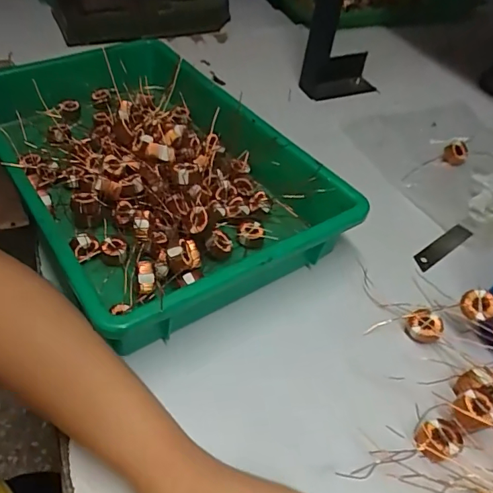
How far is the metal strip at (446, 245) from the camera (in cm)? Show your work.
Edges: (418, 265), (466, 228)
Real size ≈ 5.8 cm
Size in the image = sqrt((466 - 418)^2 + (265 - 228)^2) = 61 px
Focal length ≈ 460 px
Depth = focal length * real size / size in the image = 460 * 5.8 / 61 = 43.7 cm
